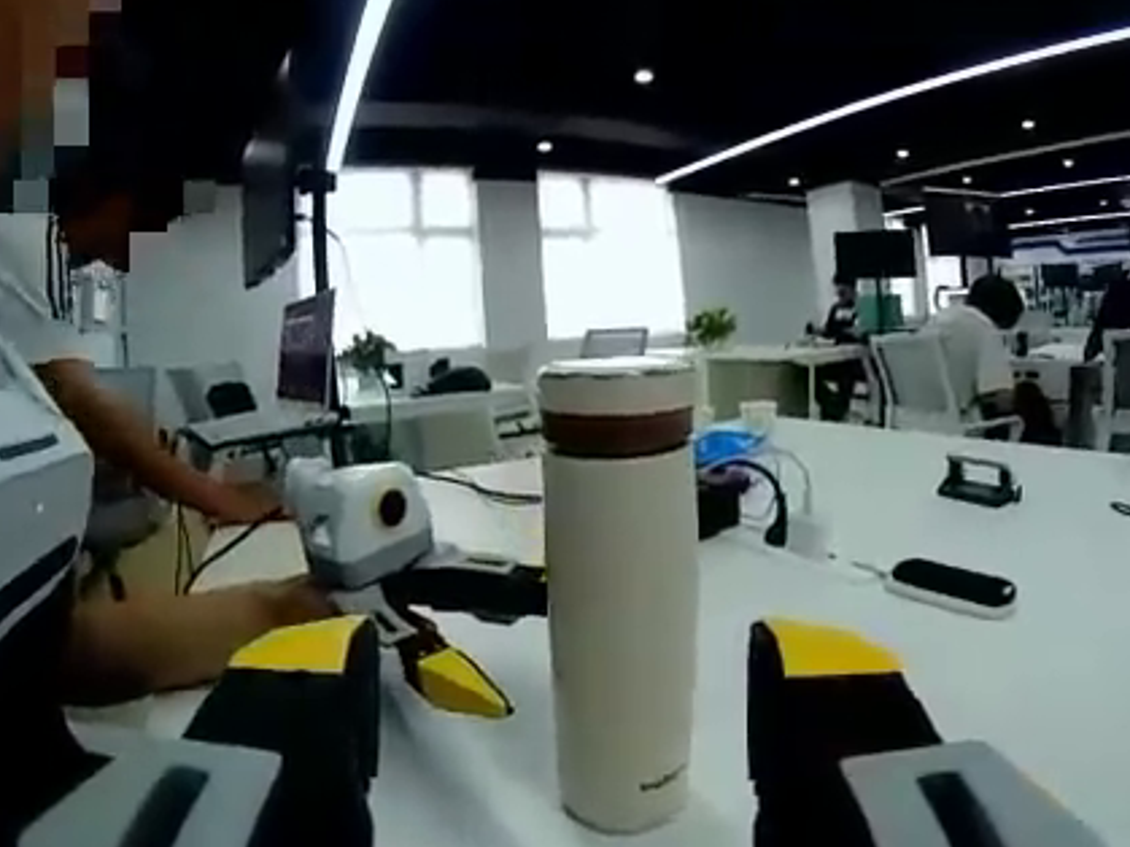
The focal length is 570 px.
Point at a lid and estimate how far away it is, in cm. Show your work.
Pixel: (589, 387)
Endpoints: (538, 385), (694, 385)
Apparent size = 694 - 538 = 156 px
Physical size ≈ 5.6 cm
Depth = focal length · physical size / apparent size = 570 · 5.6 / 156 = 20.5 cm
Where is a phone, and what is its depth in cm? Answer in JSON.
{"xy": [937, 583], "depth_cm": 37.8}
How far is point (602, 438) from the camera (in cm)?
19.3
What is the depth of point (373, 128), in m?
4.18
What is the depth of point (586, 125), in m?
4.36
